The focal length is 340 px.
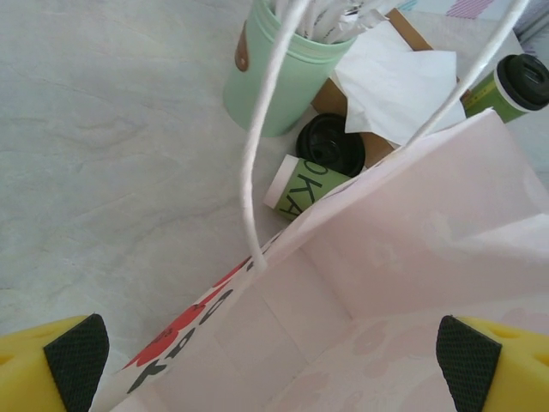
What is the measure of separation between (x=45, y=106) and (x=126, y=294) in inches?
8.62

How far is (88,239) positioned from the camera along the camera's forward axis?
0.325m

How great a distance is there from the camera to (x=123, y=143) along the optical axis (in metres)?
0.368

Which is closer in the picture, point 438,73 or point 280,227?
point 280,227

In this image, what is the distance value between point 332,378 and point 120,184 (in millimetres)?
284

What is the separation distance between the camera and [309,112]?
1.529ft

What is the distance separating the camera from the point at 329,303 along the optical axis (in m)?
0.383

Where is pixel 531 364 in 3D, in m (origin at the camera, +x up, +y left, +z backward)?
(-0.031, -0.052, -0.066)

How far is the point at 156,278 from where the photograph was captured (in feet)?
1.092

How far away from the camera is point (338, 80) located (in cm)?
43.2

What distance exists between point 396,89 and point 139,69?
1.130 feet

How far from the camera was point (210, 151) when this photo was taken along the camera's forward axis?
399 mm

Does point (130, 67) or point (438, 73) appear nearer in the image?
point (130, 67)

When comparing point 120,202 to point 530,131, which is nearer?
point 120,202

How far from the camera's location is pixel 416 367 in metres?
0.250

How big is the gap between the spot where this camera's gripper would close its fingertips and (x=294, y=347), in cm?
28.5

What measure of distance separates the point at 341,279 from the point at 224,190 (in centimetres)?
16.6

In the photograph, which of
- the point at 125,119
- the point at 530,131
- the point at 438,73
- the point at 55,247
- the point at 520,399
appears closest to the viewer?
the point at 520,399

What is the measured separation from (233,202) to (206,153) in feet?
0.223

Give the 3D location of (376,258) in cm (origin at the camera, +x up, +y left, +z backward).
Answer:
(-4.9, -10.1, -31.9)

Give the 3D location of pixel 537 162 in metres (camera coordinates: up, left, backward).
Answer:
(0.080, -0.481, -0.598)

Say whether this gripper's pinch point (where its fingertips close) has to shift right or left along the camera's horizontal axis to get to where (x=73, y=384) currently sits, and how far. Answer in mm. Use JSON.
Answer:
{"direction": "left", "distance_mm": 48}

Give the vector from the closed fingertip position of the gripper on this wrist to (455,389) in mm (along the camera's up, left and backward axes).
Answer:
(-12, -48, 6)

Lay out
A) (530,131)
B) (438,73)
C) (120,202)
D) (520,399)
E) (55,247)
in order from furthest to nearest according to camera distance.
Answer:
(530,131), (438,73), (120,202), (55,247), (520,399)

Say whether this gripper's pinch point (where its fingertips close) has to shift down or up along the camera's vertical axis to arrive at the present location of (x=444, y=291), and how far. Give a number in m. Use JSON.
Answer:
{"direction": "down", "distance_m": 0.035}

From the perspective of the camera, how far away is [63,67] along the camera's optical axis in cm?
37.4

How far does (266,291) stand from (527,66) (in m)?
0.468
